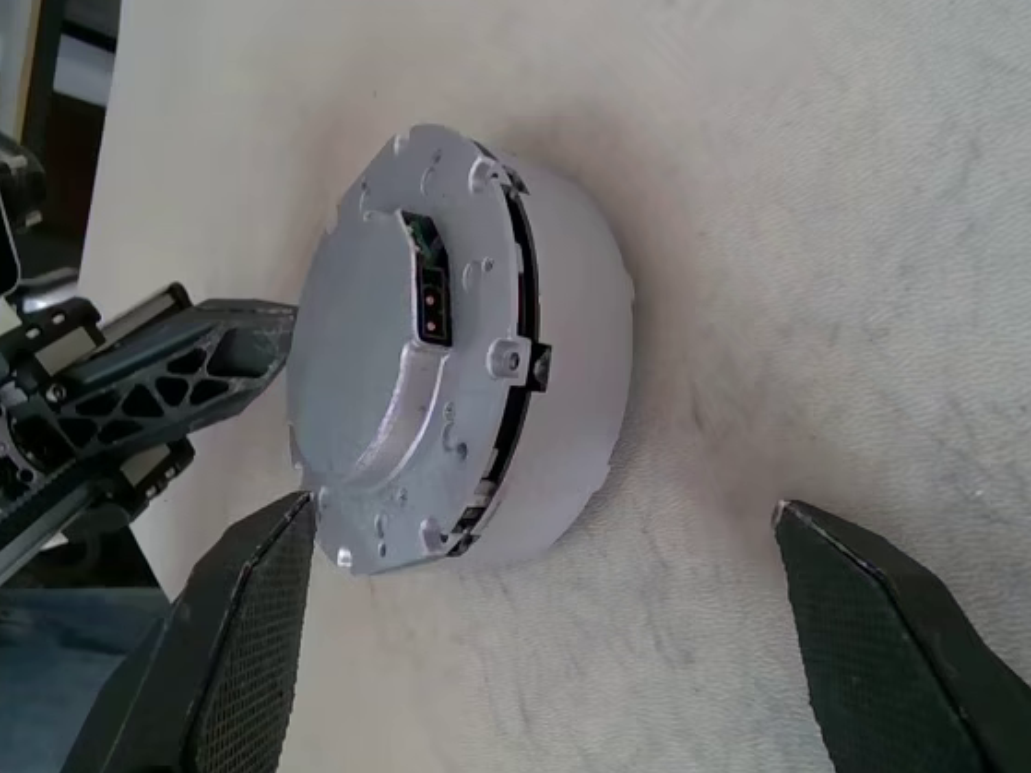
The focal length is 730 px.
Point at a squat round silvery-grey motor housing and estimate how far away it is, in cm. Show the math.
Position in the image: (462, 360)
Endpoints: (460, 135), (460, 561)
Size in the image = 561 − 135 = 426 px
True size ≈ 7.3 cm
Depth = focal length × true size ÷ size in the image = 730 × 7.3 ÷ 426 = 12.5 cm
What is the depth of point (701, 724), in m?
0.12
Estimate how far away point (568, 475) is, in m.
0.12
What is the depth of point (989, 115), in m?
0.09
